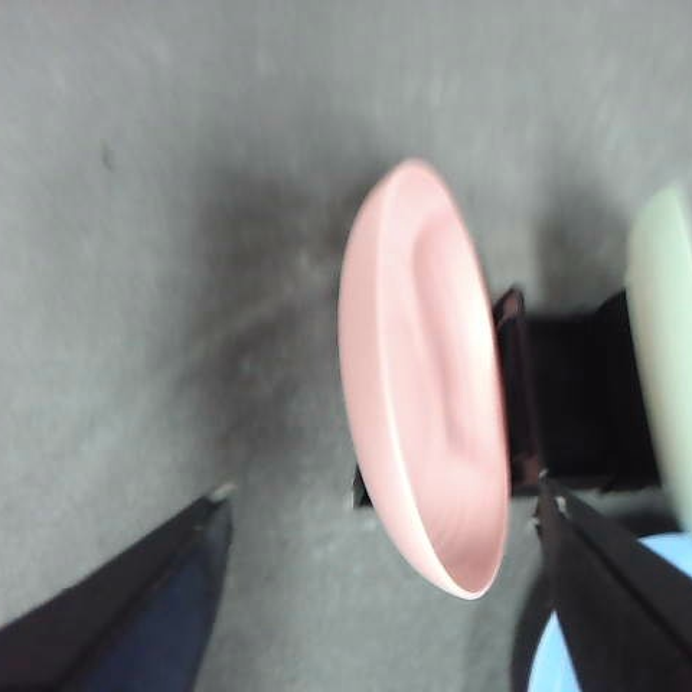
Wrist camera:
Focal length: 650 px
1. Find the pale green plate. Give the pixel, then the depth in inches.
(689, 378), 10.5 inches
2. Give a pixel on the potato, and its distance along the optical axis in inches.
I don't see any potato in this image.
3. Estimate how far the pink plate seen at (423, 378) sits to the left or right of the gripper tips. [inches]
Right: 0.7 inches.
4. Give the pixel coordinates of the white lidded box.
There isn't a white lidded box in this view.
